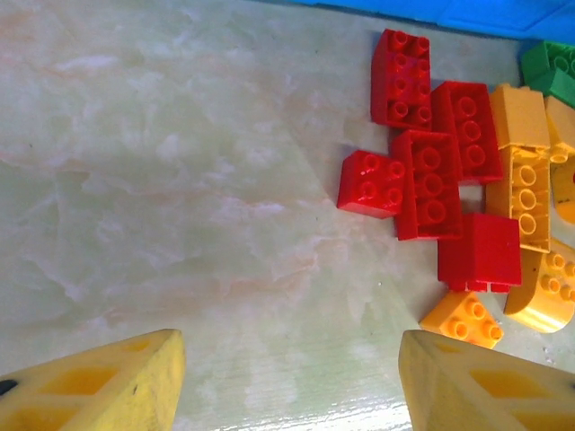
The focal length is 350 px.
Question: So which is further, the point at [483, 351] or the point at [396, 340]?
Answer: The point at [396, 340] is deeper.

Question: In three-dimensional space, how far apart are the point at [304, 324] and the point at [362, 276]?
Answer: 1.8 in

Question: The point at [494, 99] — depth?
Answer: 8.8 in or so.

Question: Find the distance between the point at [304, 324] and the camera.
Answer: That's 7.6 in.

Question: The point at [438, 247] vs the point at [36, 258], which is nearer the lens?
Answer: I'd say the point at [36, 258].

